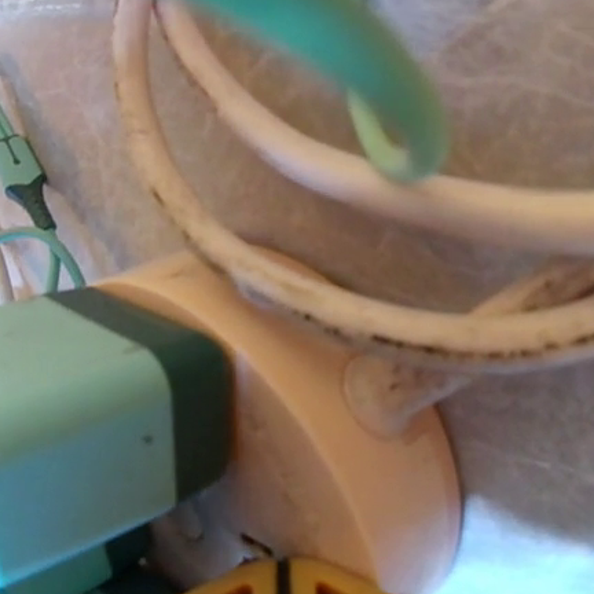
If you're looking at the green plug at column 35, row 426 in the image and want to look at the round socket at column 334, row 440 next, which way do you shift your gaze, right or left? right
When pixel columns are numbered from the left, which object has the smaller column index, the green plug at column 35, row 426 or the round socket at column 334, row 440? the green plug
